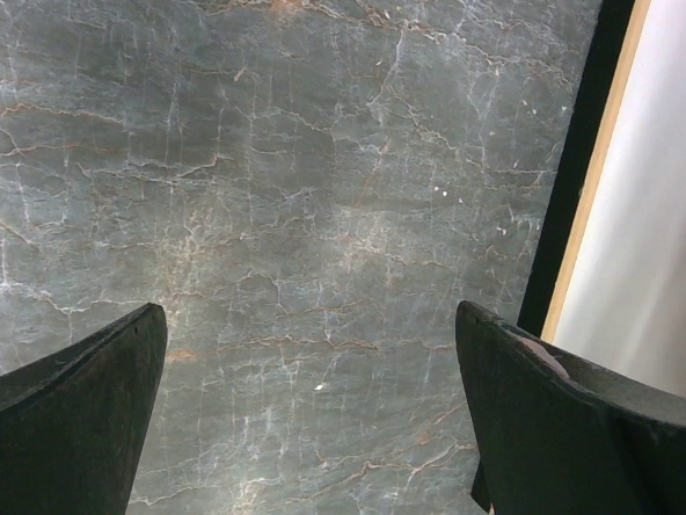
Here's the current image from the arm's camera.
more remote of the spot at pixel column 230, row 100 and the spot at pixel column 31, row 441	the spot at pixel column 230, row 100
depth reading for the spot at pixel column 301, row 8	21 centimeters
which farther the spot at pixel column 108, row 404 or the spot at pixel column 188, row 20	the spot at pixel column 188, row 20
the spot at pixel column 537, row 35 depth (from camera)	29 centimeters
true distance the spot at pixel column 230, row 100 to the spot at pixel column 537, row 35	18 centimeters
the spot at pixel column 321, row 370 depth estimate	29 centimeters
